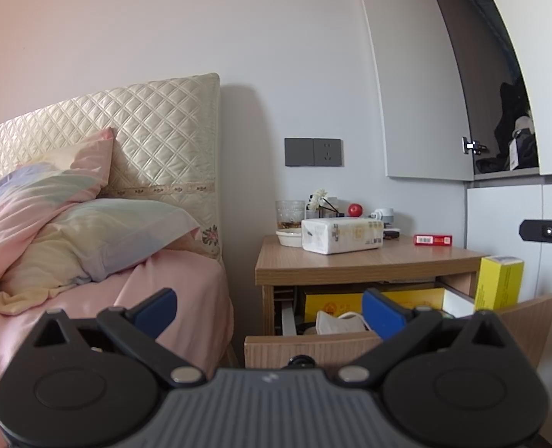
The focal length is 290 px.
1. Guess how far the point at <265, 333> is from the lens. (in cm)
The point at <265, 333> sits about 40.8 centimetres away.
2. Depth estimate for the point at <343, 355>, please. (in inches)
Depth: 9.0 inches.
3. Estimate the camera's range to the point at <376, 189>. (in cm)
Its depth is about 85.5 centimetres.
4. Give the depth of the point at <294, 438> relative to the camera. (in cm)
That's 4.2 centimetres.
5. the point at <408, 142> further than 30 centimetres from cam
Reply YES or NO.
YES
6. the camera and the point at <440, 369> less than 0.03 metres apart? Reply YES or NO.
NO
